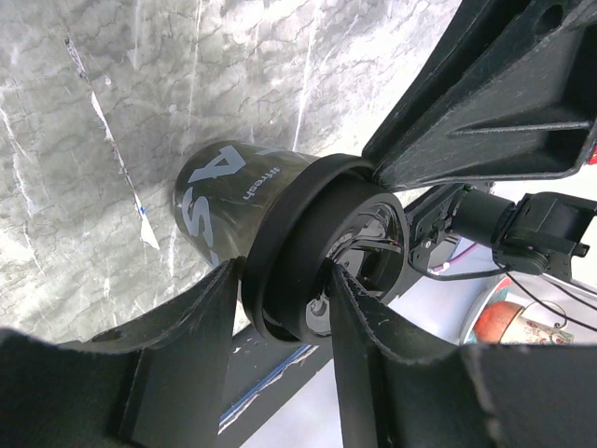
The spot at pixel column 131, row 224 sits deeper in the scene than the spot at pixel column 359, row 188, by 54 mm.
The real-world distance between the spot at pixel column 103, row 119 and the spot at pixel column 359, row 188 is approximately 118 mm.
As far as I can tell, the spot at pixel column 103, row 119 is 162 mm from the camera.
Between the spot at pixel column 172, row 17 and the spot at pixel column 227, row 335, the one lying at greater depth is the spot at pixel column 172, row 17.
Along the camera's viewing axis, the spot at pixel column 247, row 415 is 326 mm out.
Seen from the camera, the spot at pixel column 47, row 104 lies at a depth of 146 mm.
The estimated distance from the spot at pixel column 227, row 335 to the spot at pixel column 247, row 415 is 243 mm.
